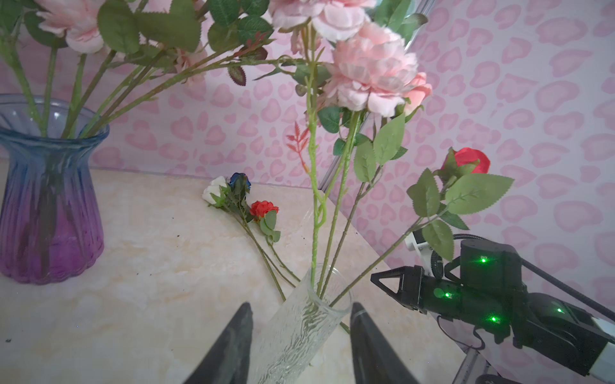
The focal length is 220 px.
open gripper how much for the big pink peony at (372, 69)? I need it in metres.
That'd be about 0.064 m.
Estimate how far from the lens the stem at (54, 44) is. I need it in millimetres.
I'd estimate 234 mm.
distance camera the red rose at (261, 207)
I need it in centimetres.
About 60.6 cm from the camera.
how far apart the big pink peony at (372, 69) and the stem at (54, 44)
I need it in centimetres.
~33.6 cm
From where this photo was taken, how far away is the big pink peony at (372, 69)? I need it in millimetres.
157 mm from the camera.
